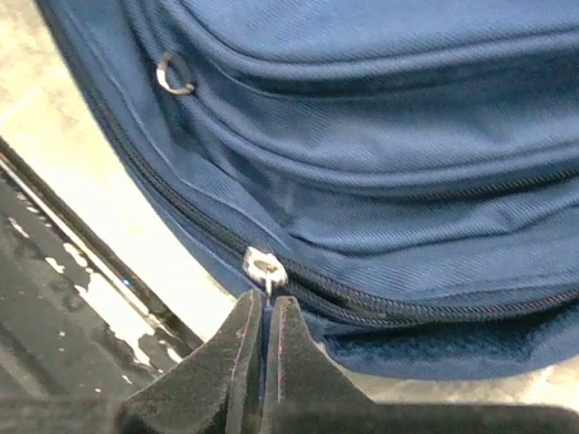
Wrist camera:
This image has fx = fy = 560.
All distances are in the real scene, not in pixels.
Question: Work out how far pixel (287,247) is from pixel (369,310). Reply in plain English.
Answer: Somewhere around 3.1 centimetres.

Question: Work out how far pixel (179,281) is from pixel (432,316). Reply in plain English.
Answer: Somewhere around 10.0 centimetres.

Question: Work out how far pixel (550,12) is from pixel (165,342). Reply in plain English.
Answer: Somewhere around 16.7 centimetres.

